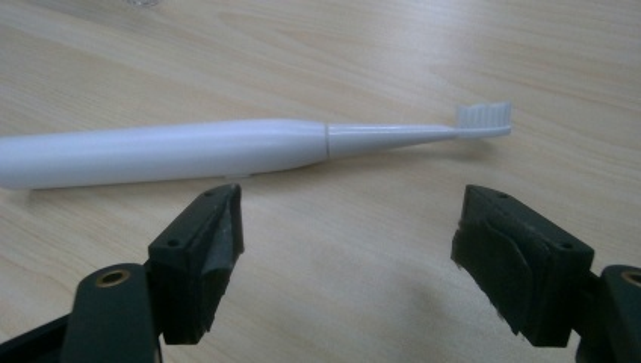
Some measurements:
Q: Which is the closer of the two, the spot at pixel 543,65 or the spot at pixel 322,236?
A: The spot at pixel 322,236
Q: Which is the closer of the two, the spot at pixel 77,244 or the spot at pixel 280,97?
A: The spot at pixel 77,244
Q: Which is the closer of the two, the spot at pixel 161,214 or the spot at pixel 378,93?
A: The spot at pixel 161,214
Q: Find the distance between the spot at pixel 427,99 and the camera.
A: 6.8in
